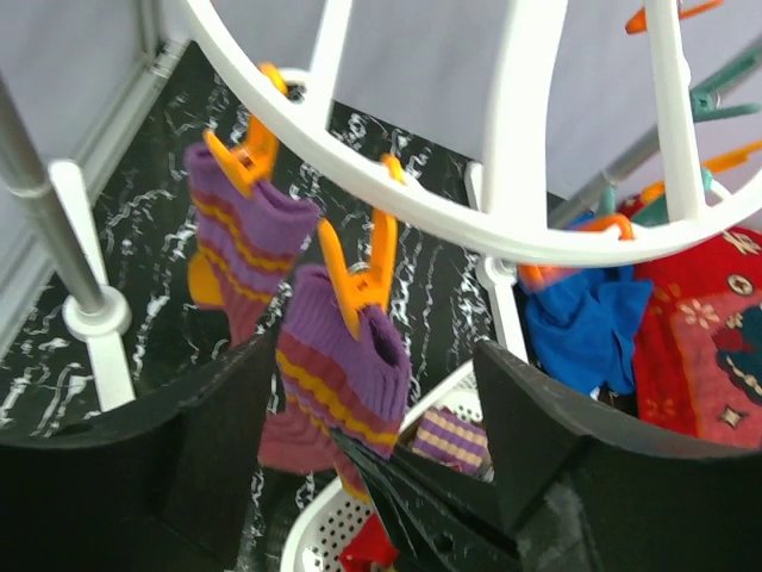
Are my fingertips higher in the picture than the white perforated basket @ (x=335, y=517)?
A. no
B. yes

B.

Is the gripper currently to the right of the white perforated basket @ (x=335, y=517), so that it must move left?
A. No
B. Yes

B.

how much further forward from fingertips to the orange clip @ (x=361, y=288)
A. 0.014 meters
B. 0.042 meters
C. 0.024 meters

B.

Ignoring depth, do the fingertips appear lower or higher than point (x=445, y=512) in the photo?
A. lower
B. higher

B.

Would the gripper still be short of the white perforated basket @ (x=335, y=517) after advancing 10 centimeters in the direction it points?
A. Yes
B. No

B.

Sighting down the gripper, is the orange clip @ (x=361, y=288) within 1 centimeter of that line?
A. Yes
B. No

B.

